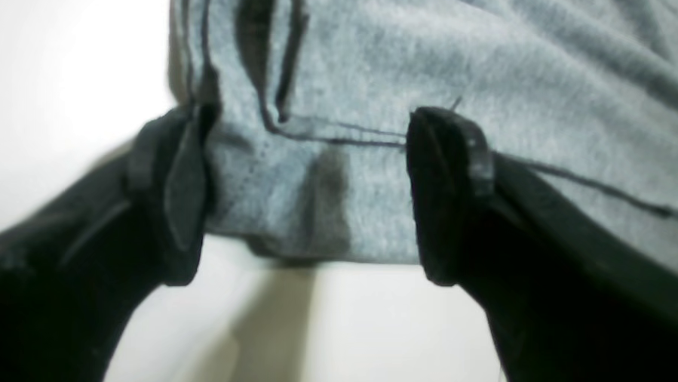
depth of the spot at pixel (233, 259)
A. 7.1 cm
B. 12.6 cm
B. 12.6 cm
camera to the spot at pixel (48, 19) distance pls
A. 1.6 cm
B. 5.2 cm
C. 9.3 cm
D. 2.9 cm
C. 9.3 cm
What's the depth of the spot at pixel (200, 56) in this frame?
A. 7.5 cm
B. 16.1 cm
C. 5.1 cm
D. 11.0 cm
D. 11.0 cm
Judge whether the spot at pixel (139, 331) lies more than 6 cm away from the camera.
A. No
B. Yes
B. Yes
